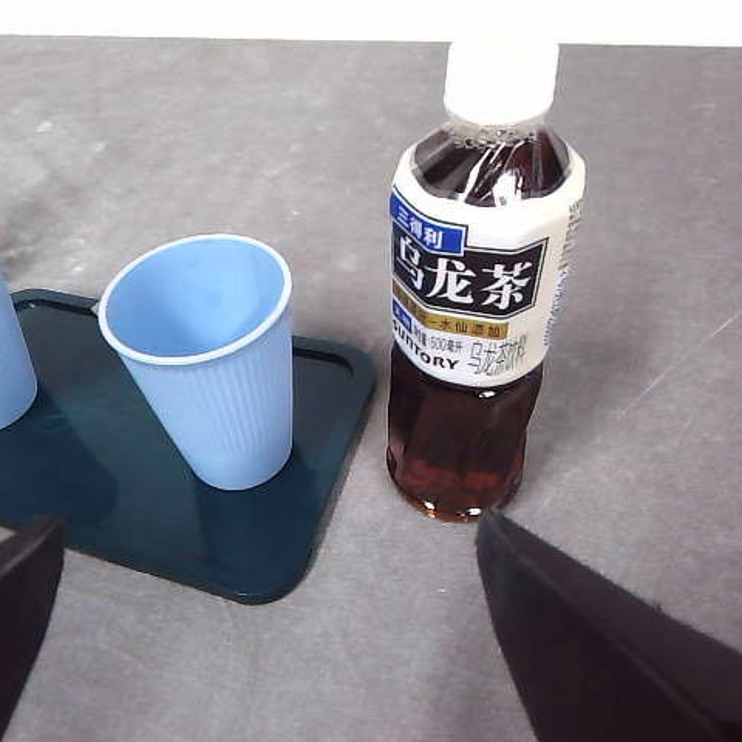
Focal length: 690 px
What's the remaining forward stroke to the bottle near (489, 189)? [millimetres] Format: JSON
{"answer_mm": 106}
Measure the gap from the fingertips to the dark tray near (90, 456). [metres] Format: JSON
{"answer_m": 0.268}
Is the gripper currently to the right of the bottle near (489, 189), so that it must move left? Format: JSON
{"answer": false}
